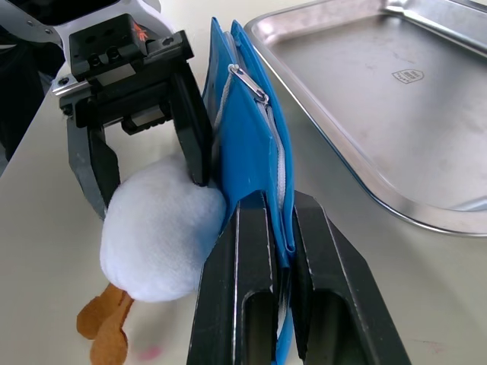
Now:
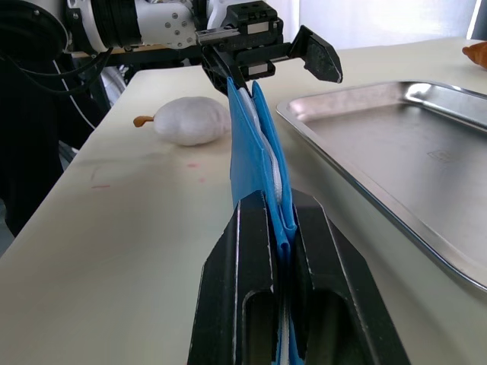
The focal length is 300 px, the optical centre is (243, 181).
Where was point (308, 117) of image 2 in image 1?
[279, 37]
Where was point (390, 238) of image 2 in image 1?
[335, 162]
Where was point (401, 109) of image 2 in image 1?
[380, 22]
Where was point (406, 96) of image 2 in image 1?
[387, 5]
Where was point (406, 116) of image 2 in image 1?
[383, 30]
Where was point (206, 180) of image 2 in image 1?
hidden
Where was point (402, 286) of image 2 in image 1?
[335, 204]
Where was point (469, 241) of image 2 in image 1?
[405, 162]
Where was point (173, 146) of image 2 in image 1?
hidden
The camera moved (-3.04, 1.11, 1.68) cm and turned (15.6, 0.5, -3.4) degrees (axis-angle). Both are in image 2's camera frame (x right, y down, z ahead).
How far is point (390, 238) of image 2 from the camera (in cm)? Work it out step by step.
Same point in image 1: (335, 162)
Lens distortion: small
Corrected for the turn = (335, 162) rotated by (-15.6, -0.5, 3.4) degrees = (333, 250)
Shift in x = 333 - 390 = -57 px
Pixels from centre = 333 - 243 = 90 px
Depth = (focal length * move right - pixels from centre * move ahead) / shift = (300 * (-3.04) - 90 * 1.68) / (-57) = (-912 - 151.2) / (-57) = -1063.2 / (-57) = 18.7 cm
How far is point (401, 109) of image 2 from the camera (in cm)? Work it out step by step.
Same point in image 1: (380, 22)
Lens distortion: small
Corrected for the turn = (380, 22) rotated by (-15.6, -0.5, 3.4) degrees = (370, 123)
Shift in x = 370 - 401 = -31 px
Pixels from centre = 370 - 243 = 127 px
Depth = (focal length * move right - pixels from centre * move ahead) / shift = (300 * (-3.04) - 127 * 1.68) / (-31) = (-912 - 213.36) / (-31) = -1125.36 / (-31) = 36.3 cm
